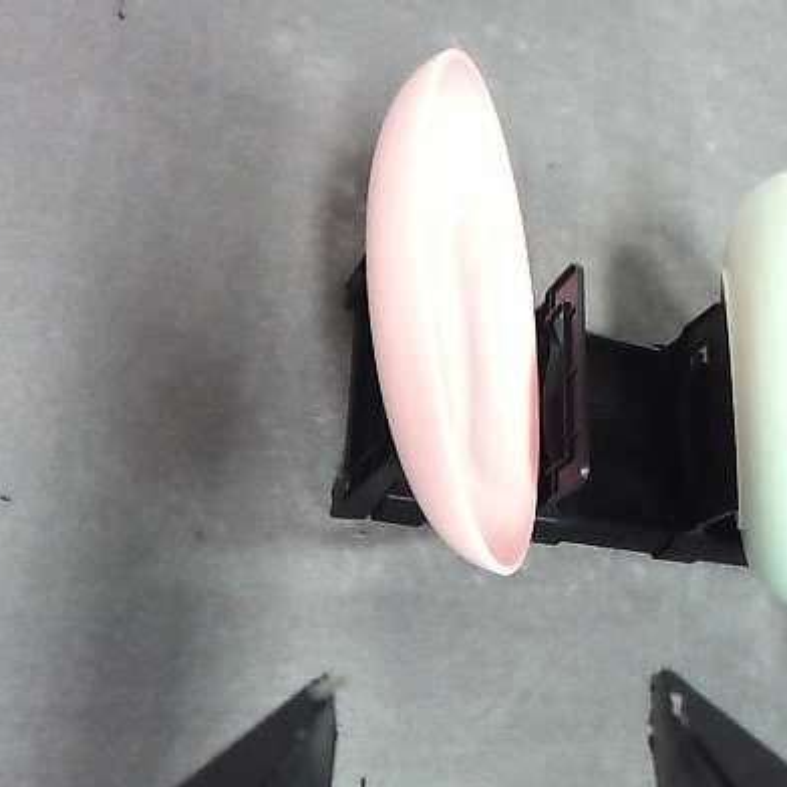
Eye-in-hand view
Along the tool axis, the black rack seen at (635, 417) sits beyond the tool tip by 35.5 centimetres.
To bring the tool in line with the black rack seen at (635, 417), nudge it right.
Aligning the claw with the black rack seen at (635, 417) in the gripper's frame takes 7.1 centimetres to the right and 6.4 centimetres down.
